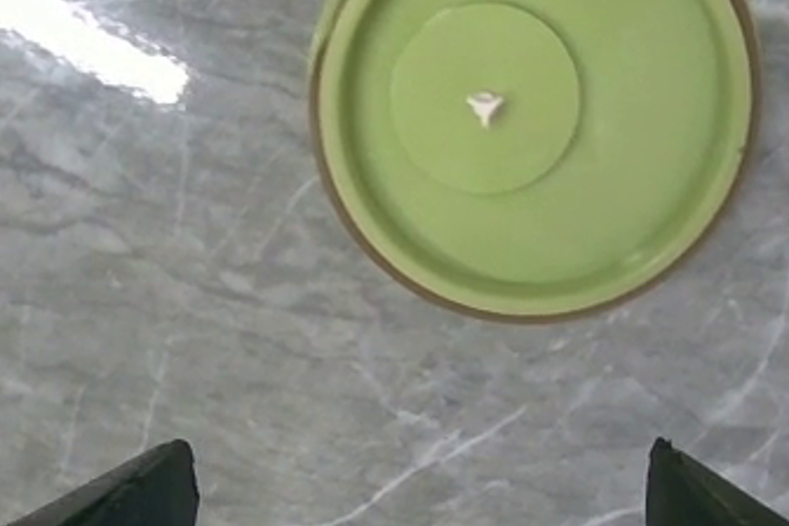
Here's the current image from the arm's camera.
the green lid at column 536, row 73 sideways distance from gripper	Right: 2.6 centimeters.
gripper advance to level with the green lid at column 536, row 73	11.5 centimeters.
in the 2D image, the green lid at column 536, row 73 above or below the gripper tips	Above.
